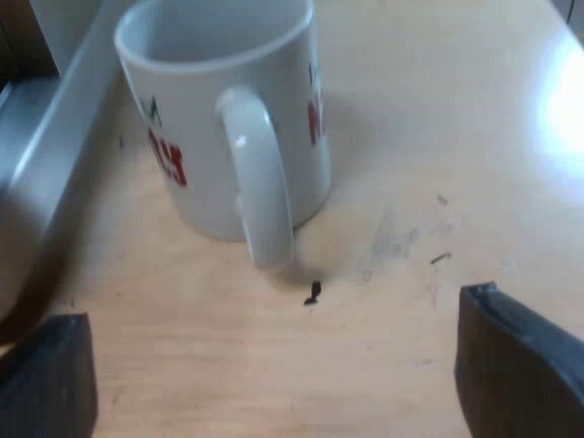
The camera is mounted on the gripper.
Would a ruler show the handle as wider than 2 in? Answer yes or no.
No.

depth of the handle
Approximately 8.4 in.

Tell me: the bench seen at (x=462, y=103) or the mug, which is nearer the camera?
The mug.

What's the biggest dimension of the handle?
Approximately 2.7 in.

